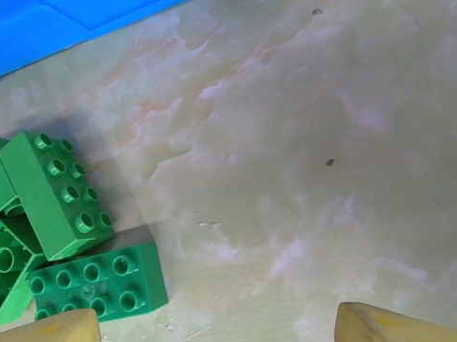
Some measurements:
Would a leftward sideways sweep of the gripper, in the camera's view, be the direction that could clip the green lego seen at (69, 222)?
A: yes B: no
Answer: A: yes
Someone sees this photo reflected in a mirror. Which half, right or left, should they look at to find the green lego seen at (69, 222)?
A: left B: right
Answer: B: right
